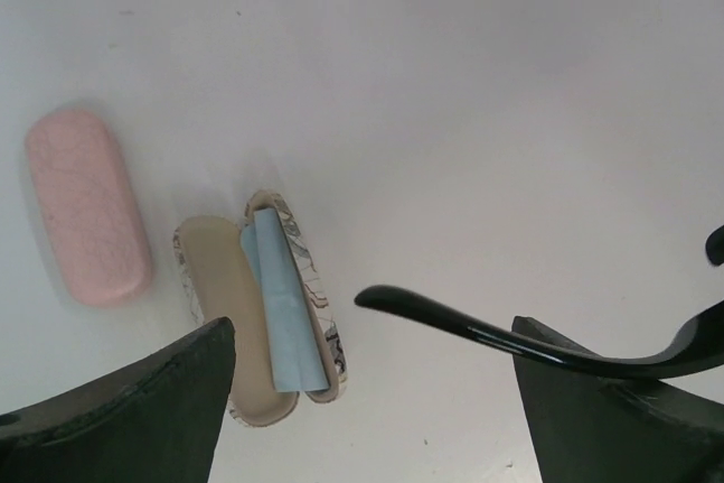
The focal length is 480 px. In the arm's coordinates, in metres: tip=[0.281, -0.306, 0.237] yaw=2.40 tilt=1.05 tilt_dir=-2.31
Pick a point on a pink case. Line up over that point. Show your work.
Pink case: at (77, 168)
Spot straight below the gripper: (381, 345)
Offset right in the image: about -0.226 m
Offset up in the image: about 0.132 m
Image right, in the arm's axes = (cos(yaw), sin(yaw)) = (cos(2.40), sin(2.40)) = (-0.737, 0.675)
Image up, in the arm's axes = (-sin(yaw), cos(yaw)) = (-0.675, -0.737)
Move = offset right * image right + offset up * image up = -0.226 * (-0.737, 0.675) + 0.132 * (-0.675, -0.737) = (0.077, -0.250) m
New position = tip + move = (0.281, -0.306) + (0.077, -0.250) = (0.358, -0.556) m
Length of the move = sqrt(0.077^2 + (-0.250)^2) = 0.262 m
Lined up already (within 0.02 m)? 0.262 >= 0.02, so no
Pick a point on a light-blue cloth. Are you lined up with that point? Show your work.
Light-blue cloth: at (294, 353)
Spot straight below the gripper: (381, 345)
Offset right in the image: about -0.063 m
Offset up in the image: about -0.006 m
Image right, in the arm's axes = (cos(yaw), sin(yaw)) = (cos(2.40), sin(2.40)) = (-0.737, 0.675)
Image up, in the arm's axes = (-sin(yaw), cos(yaw)) = (-0.675, -0.737)
Move = offset right * image right + offset up * image up = -0.063 * (-0.737, 0.675) + (-0.006) * (-0.675, -0.737) = (0.050, -0.038) m
New position = tip + move = (0.281, -0.306) + (0.050, -0.038) = (0.331, -0.344) m
Length of the move = sqrt(0.050^2 + (-0.038)^2) = 0.063 m
Lined up (within 0.02 m)? 0.063 >= 0.02, so no
